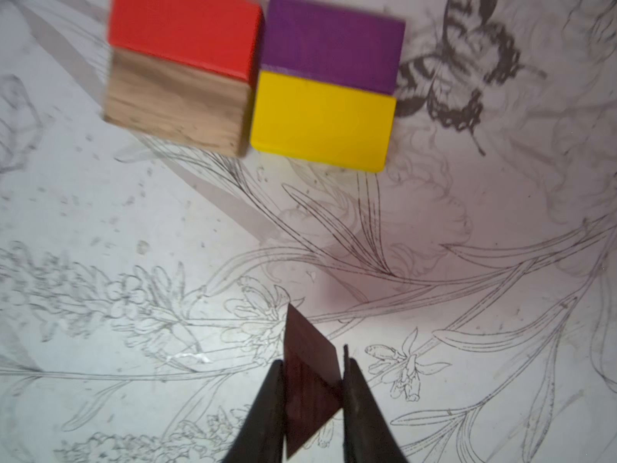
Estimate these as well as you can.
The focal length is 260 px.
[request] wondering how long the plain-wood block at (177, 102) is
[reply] 6.1 centimetres
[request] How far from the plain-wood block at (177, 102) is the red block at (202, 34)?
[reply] 2.8 centimetres
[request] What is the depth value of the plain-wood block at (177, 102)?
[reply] 11.2 centimetres
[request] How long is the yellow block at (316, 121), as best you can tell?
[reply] 6.0 centimetres
